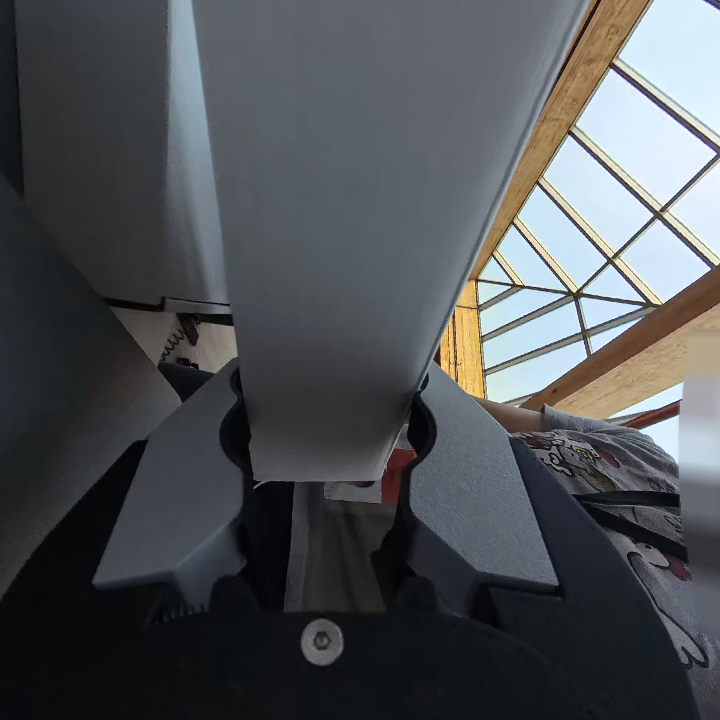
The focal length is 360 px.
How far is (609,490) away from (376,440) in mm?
319

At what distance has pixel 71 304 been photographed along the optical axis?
4.42 inches

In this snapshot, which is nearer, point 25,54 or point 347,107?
point 347,107

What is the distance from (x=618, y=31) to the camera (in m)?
5.240

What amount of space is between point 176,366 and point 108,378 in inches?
13.84

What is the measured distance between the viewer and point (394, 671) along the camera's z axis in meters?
0.044

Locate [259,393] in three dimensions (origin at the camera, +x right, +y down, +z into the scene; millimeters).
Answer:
(-31, 11, 107)

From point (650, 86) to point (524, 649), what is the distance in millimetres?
7310

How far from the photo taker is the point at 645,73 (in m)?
5.377

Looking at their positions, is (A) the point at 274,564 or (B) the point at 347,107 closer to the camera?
(B) the point at 347,107

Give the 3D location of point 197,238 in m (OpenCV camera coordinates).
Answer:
(-0.079, -0.057, 0.175)

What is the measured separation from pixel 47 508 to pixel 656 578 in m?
0.378

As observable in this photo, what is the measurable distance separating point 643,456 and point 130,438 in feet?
1.542

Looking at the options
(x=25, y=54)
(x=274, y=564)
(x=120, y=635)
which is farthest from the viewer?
(x=274, y=564)

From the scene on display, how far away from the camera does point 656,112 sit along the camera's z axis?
5338 millimetres

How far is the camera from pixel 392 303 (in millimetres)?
88

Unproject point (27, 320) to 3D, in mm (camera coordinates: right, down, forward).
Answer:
(-93, -10, 95)

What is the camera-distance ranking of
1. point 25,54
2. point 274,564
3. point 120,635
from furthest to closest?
point 274,564
point 25,54
point 120,635

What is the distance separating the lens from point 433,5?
54 mm

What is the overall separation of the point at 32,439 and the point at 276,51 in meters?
0.119

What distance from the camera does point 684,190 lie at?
5.249 metres

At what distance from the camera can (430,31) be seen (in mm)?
56
